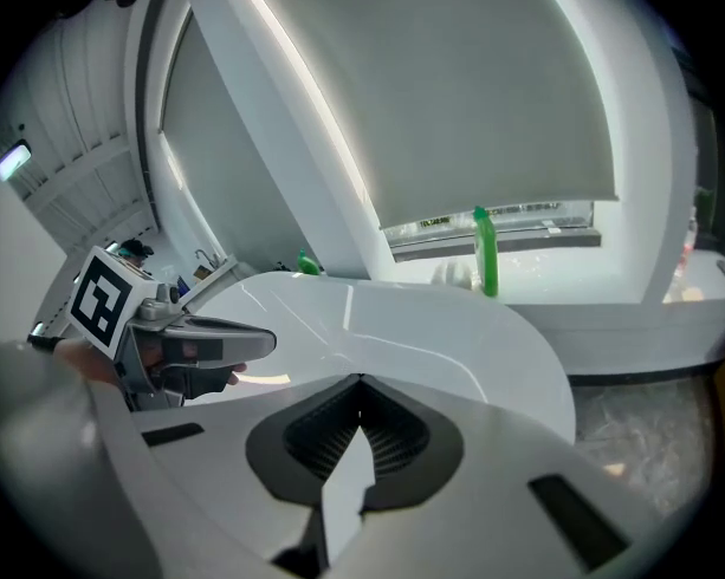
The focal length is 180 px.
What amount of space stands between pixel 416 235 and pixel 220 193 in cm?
127.6

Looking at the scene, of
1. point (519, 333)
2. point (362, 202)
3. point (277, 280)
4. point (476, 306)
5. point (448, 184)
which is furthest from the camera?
point (277, 280)

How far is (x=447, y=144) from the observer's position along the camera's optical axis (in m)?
0.370

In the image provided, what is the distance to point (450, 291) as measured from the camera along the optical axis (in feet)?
1.231

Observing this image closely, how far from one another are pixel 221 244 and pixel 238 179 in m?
0.851

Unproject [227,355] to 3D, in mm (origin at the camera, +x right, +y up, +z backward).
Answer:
(-115, -56, -126)

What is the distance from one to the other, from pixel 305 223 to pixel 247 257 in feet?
3.170

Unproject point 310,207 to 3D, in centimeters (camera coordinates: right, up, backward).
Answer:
(-16.4, 26.1, -52.4)

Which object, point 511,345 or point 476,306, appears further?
point 476,306

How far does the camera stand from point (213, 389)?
0.474 ft

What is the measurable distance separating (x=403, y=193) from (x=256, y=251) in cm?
107.2

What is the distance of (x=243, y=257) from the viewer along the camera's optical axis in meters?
1.287

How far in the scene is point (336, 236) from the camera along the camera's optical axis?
55.4 centimetres

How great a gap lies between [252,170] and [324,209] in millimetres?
580

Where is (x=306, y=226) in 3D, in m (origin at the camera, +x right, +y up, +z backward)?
(-0.191, 0.219, -0.582)

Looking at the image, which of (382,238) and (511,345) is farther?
(382,238)

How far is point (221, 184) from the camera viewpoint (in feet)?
2.831

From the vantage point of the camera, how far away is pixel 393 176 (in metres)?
0.497

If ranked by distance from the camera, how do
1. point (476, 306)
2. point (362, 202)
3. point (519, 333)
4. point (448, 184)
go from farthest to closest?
point (362, 202)
point (448, 184)
point (476, 306)
point (519, 333)

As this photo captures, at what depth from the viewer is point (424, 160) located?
425mm

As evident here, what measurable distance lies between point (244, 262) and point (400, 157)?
3.875 ft

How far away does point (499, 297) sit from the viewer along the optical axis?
40.5 cm

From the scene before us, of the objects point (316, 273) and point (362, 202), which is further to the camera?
point (316, 273)
